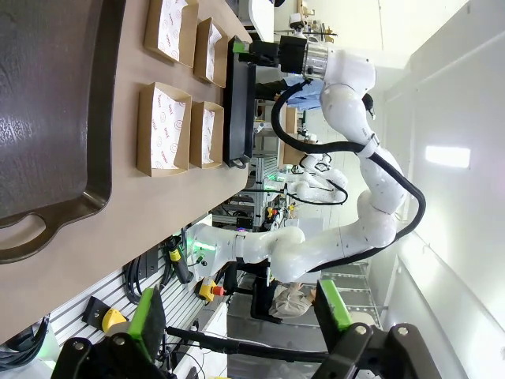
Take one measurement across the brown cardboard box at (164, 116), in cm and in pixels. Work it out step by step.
Physical span: about 15.7 cm
Edge pixels: (161, 176), (166, 84)
Span in the image = sqrt((166 - 161)^2 + (176 - 84)^2) = 92 px
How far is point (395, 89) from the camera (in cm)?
429.9
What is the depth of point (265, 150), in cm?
276.6
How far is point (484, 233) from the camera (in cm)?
185.1
